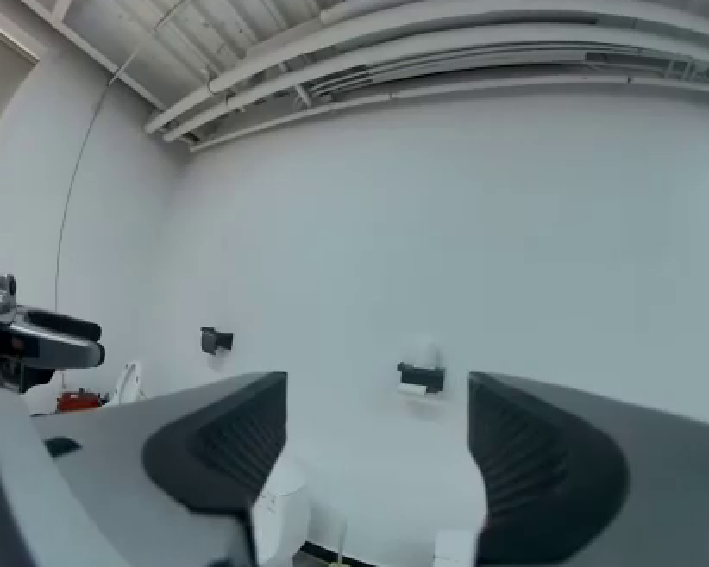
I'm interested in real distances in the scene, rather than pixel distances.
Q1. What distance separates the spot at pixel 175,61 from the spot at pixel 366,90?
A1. The distance from the spot at pixel 175,61 to the spot at pixel 366,90 is 1.49 m.

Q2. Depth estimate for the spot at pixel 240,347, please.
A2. Relative to the camera, the spot at pixel 240,347 sits at a depth of 1.35 m.

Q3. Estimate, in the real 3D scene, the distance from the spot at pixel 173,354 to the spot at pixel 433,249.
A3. The spot at pixel 173,354 and the spot at pixel 433,249 sit about 1.78 m from each other.

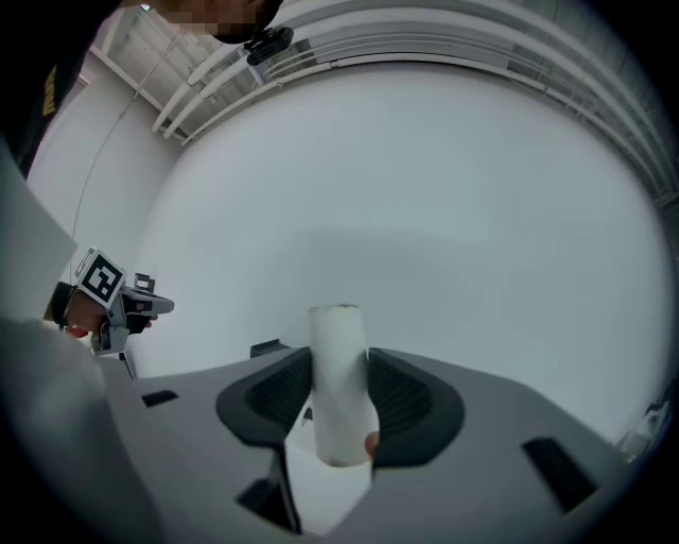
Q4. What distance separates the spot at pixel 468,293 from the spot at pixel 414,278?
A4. The distance from the spot at pixel 468,293 to the spot at pixel 414,278 is 0.11 m.

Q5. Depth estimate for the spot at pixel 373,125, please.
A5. Relative to the camera, the spot at pixel 373,125 sits at a depth of 0.39 m.

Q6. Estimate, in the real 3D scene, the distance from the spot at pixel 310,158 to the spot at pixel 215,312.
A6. The spot at pixel 310,158 and the spot at pixel 215,312 sit about 0.53 m from each other.

